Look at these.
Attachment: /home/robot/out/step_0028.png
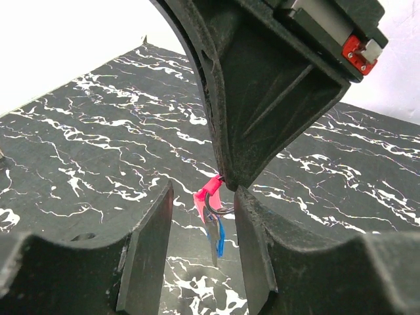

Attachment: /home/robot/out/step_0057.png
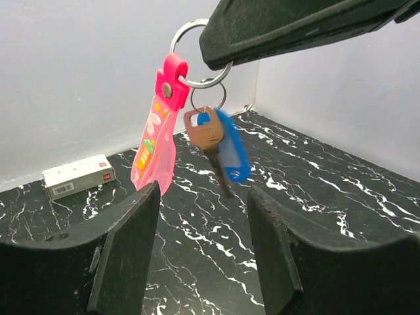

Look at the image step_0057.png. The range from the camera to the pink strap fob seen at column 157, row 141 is 5.9 inches.
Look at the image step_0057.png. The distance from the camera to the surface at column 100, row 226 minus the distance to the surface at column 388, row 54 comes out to -17.5 inches.
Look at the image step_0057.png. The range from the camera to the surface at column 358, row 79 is 22.9 inches.
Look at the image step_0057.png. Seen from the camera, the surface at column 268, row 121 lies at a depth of 29.4 inches.
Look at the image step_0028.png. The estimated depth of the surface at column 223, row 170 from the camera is 5.6 inches.
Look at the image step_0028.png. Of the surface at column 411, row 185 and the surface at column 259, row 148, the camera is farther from the surface at column 411, row 185.
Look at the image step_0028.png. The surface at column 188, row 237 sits 12.0 inches from the camera.
